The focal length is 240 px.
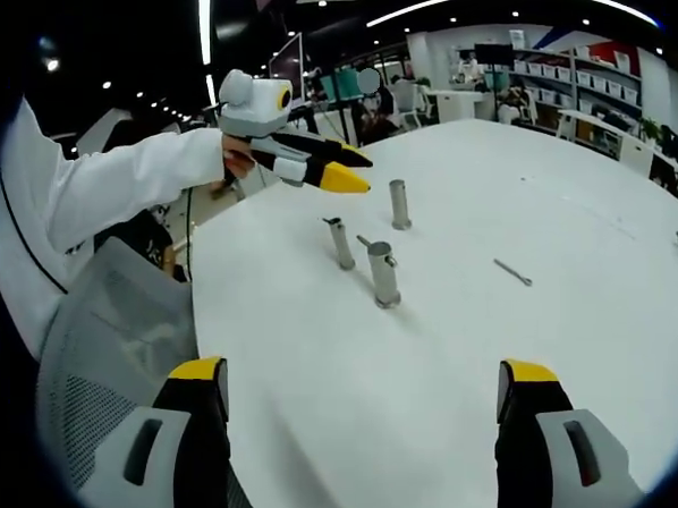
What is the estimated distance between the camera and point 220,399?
3.06 inches

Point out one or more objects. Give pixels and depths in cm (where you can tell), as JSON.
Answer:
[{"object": "pins", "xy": [384, 274], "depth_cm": 19.7}, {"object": "mesh chair", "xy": [110, 353]}]

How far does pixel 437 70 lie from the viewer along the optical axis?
3708mm

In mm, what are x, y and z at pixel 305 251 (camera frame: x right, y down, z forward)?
(-46, -4, 330)

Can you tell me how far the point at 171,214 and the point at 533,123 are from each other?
6.967 m

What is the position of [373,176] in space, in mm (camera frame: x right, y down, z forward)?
(72, -164, 486)

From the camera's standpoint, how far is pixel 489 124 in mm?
745

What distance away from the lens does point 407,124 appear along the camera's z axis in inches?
88.84

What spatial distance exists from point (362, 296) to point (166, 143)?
28.6 centimetres

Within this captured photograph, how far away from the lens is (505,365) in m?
0.084

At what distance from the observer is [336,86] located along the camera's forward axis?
5.116 ft

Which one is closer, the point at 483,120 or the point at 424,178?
the point at 424,178

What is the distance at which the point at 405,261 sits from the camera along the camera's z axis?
0.265 meters

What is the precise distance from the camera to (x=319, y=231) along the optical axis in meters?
0.360

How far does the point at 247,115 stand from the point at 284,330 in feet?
0.734

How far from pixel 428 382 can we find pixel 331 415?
0.078m

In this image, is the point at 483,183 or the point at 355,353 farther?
the point at 483,183

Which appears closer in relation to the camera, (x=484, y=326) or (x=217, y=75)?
(x=484, y=326)
